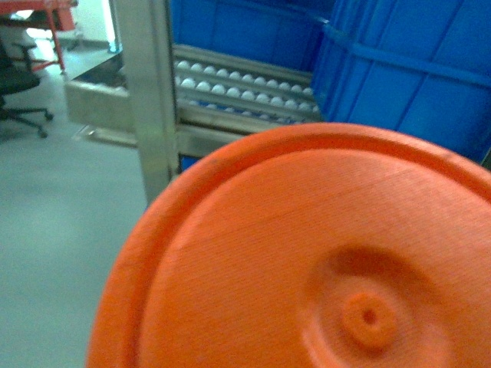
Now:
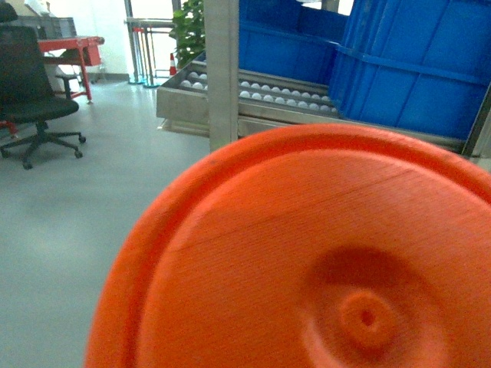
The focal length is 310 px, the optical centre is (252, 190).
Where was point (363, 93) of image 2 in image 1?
[351, 95]
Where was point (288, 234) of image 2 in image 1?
moved
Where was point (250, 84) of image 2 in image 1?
[216, 71]
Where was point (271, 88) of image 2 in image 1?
[241, 76]
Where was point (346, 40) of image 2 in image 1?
[335, 19]
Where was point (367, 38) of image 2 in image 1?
[361, 20]
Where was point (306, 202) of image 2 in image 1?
moved
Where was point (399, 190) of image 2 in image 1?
moved
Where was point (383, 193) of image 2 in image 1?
moved
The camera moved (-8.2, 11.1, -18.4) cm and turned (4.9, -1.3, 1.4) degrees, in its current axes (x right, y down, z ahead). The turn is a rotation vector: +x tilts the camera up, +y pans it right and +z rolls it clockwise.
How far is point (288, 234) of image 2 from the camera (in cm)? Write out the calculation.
In image 1: it moved, so can't triangulate
Depth by eye ~ 8.1 cm
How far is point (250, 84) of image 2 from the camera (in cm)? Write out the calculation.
In image 1: (216, 71)
Lens distortion: small
Corrected for the turn = (216, 71) rotated by (-4.9, 1.3, -1.4) degrees = (222, 102)
Disparity in x = 222 - 250 = -28 px
Pixels from centre = 222 - 252 = -30 px
Depth = (focal length * move right - pixels from centre * move ahead) / disparity = (310 * (-8.2) - (-30) * (-18.4)) / (-28) = (-2542 - 552) / (-28) = -3094 / (-28) = 110.5 cm
